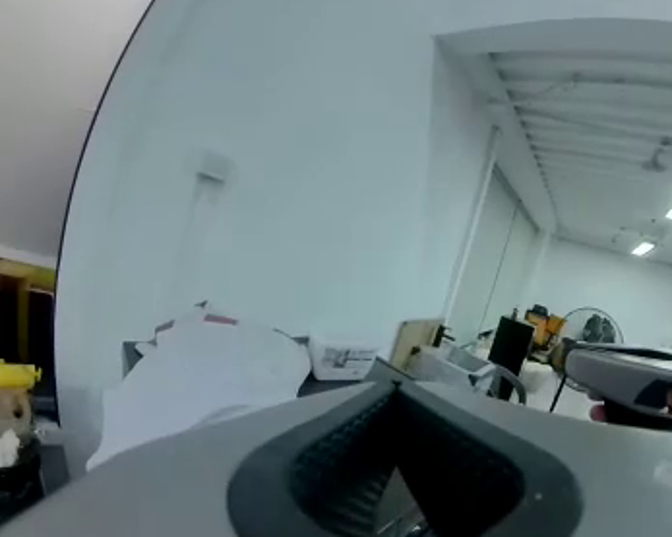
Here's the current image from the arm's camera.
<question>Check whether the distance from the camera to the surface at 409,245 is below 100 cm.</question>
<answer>No</answer>
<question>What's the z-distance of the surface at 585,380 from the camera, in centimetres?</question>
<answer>I'd estimate 14.6 cm.</answer>
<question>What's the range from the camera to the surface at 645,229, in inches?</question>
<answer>111.5 in.</answer>
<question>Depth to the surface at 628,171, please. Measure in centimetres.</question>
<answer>Looks like 194.8 cm.</answer>
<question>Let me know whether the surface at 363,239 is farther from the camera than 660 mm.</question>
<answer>Yes</answer>
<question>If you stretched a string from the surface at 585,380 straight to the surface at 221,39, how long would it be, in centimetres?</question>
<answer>Best guess: 111.1 cm.</answer>
